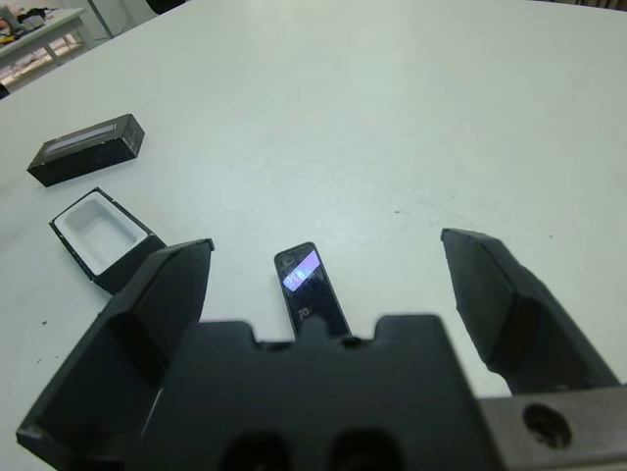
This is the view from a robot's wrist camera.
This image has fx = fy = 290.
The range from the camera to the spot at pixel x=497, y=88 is 27.9 centimeters.
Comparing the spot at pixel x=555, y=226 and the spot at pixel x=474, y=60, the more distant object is the spot at pixel x=474, y=60.
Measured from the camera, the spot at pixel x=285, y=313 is 17.5 centimeters away.
